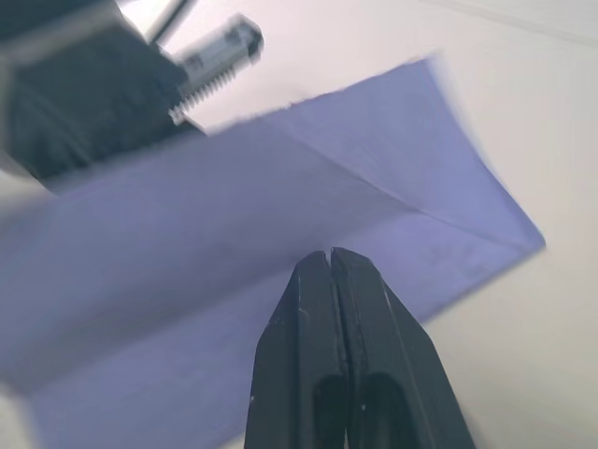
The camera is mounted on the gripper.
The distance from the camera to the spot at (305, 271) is 76 millimeters.
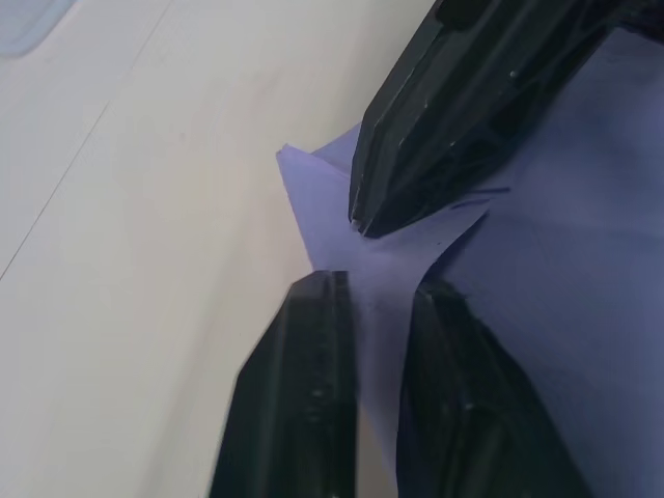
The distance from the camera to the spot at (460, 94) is 74 millimeters.
